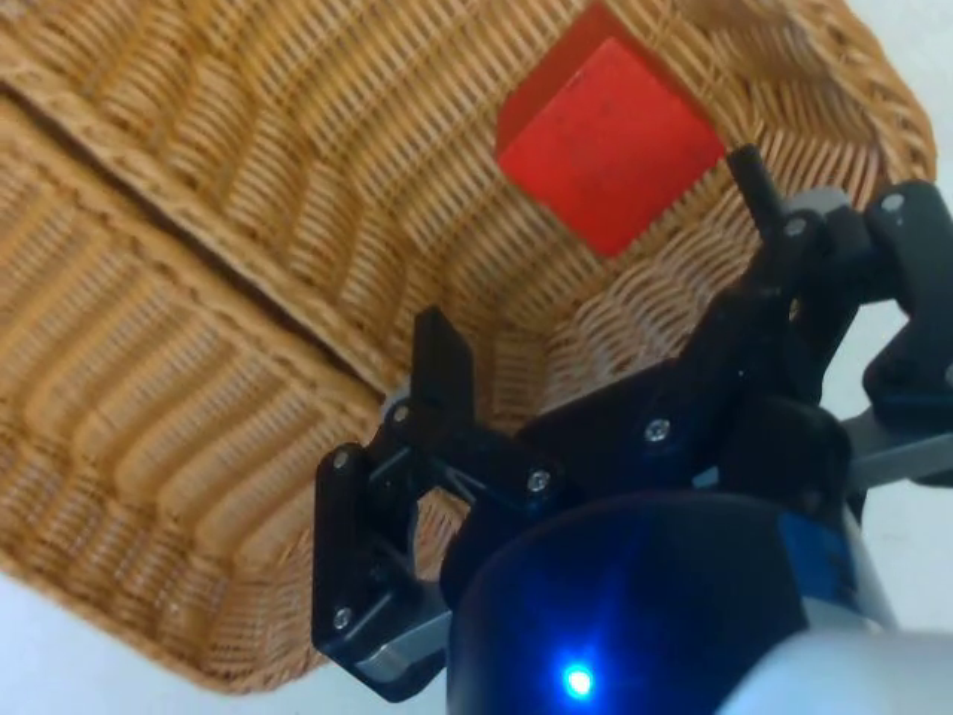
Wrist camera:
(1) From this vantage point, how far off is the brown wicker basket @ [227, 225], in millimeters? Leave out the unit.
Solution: 291
